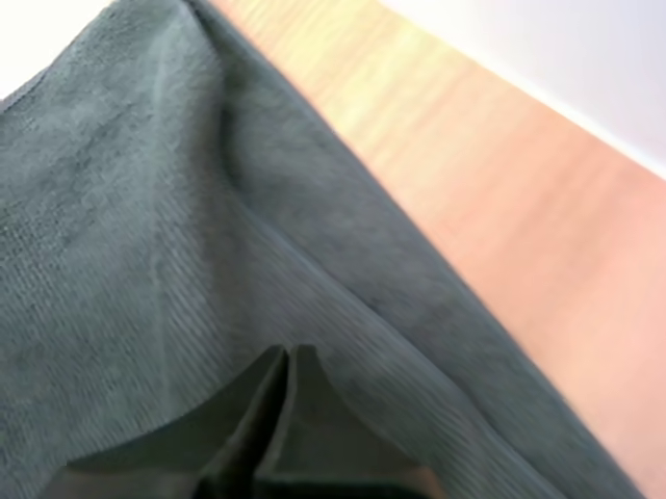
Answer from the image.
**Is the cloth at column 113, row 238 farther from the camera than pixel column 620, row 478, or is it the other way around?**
the cloth at column 113, row 238

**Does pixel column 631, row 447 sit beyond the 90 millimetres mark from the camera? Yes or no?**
yes

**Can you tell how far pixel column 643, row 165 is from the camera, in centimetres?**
roughly 13.8 centimetres

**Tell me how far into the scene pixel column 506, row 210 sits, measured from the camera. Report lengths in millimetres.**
roughly 142 millimetres

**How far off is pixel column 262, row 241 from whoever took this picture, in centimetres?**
roughly 14.8 centimetres

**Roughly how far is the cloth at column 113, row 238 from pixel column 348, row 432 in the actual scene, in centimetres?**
roughly 13.4 centimetres

